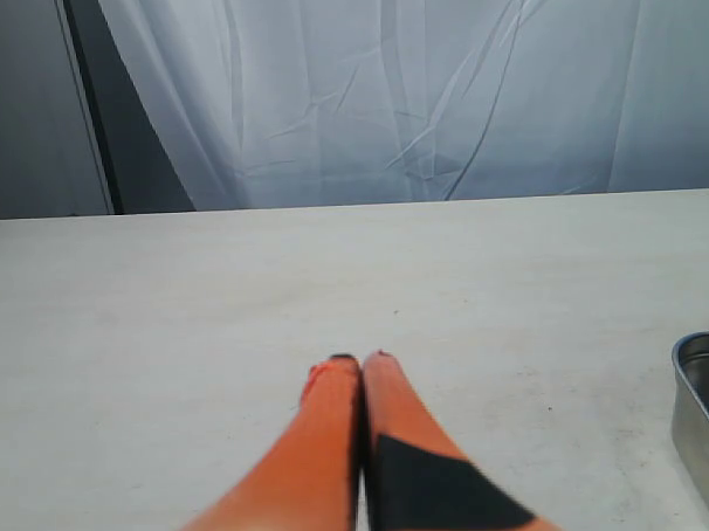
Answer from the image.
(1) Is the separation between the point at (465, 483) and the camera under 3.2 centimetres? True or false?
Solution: false
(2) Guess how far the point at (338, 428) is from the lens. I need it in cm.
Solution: about 9 centimetres
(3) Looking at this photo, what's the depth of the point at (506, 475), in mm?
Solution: about 348 millimetres
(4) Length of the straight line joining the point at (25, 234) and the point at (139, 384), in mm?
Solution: about 341 millimetres
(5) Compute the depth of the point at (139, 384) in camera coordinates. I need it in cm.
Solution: about 43 centimetres
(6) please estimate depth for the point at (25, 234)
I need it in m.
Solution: about 0.66 metres
